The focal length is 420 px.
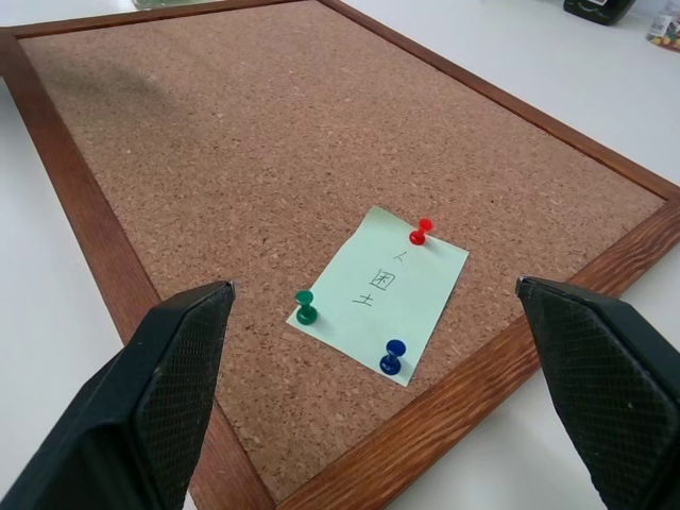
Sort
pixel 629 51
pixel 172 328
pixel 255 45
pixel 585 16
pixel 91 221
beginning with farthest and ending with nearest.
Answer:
pixel 585 16, pixel 629 51, pixel 255 45, pixel 91 221, pixel 172 328

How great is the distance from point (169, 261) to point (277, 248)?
0.152ft

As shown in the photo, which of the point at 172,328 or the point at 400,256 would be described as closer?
the point at 172,328

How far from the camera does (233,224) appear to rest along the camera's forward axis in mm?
194

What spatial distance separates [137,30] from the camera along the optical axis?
331 millimetres

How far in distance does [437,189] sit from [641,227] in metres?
0.109

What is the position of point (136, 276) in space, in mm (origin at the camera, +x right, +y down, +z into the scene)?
(-81, 8, 169)

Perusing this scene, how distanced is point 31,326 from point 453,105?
275 millimetres

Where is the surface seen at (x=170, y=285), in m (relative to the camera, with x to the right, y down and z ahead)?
(-0.067, 0.012, 0.168)

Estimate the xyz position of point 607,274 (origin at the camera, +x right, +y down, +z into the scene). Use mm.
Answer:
(127, 8, 192)

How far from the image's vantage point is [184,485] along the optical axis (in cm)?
7.2

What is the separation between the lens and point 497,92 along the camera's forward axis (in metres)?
0.308

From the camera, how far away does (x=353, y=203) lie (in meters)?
0.212

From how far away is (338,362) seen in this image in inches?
6.02

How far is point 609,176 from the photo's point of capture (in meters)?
0.252

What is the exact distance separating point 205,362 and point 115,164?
17.3cm

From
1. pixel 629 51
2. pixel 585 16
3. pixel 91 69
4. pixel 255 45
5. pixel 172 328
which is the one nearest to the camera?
pixel 172 328

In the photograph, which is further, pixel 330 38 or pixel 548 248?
pixel 330 38

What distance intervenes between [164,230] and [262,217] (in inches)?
1.77

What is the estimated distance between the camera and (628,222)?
0.734 feet

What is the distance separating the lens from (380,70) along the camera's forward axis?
0.319 m

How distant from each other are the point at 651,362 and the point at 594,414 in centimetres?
1.6

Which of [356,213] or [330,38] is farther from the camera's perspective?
[330,38]
